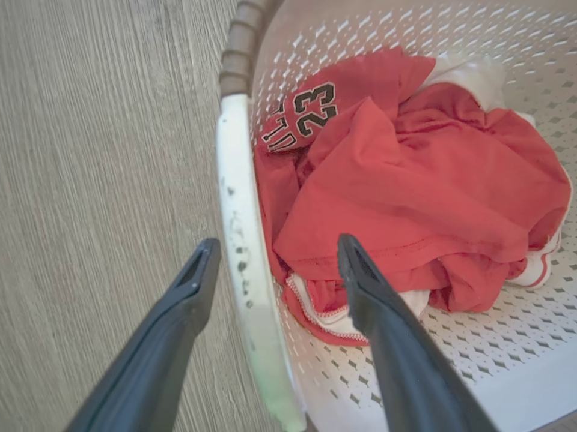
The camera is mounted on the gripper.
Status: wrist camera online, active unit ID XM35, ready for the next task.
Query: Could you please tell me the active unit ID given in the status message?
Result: XM35
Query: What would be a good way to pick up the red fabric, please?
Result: Please pinch a raised fold of the fabric gently and lift it slowly so that it doesn't snag.
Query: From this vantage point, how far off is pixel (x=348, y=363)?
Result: Maybe 197 mm.
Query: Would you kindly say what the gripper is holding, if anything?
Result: The gripper's jaws are open and don't appear to be holding anything.
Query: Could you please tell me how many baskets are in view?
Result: One basket
